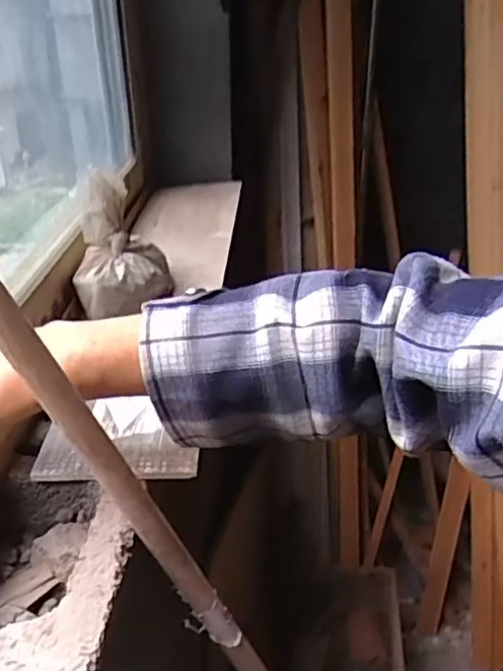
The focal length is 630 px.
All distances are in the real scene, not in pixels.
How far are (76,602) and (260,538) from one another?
1.07m

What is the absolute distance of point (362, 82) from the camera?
1.45 metres

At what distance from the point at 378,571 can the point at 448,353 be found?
1.21 metres

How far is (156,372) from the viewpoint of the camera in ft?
1.27

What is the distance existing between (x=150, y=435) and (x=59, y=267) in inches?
10.17

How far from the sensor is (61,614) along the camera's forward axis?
34.1 cm

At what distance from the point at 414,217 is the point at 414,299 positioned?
1731mm

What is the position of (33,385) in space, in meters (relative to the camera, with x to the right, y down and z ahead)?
(-0.122, 0.030, 0.345)

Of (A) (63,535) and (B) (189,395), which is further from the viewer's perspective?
(A) (63,535)

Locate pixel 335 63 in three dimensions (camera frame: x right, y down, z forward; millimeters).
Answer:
(151, -493, 1352)

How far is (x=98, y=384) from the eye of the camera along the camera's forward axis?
0.39 m

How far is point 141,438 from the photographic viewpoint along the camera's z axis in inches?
19.36

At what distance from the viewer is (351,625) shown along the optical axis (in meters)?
1.30

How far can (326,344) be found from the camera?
0.37 m

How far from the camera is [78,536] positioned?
1.505ft

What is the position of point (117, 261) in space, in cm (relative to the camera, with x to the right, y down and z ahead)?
(-14.1, -6.9, 67.0)

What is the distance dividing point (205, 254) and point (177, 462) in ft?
1.38

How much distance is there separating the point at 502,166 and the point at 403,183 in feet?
2.08

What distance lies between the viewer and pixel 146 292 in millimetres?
669
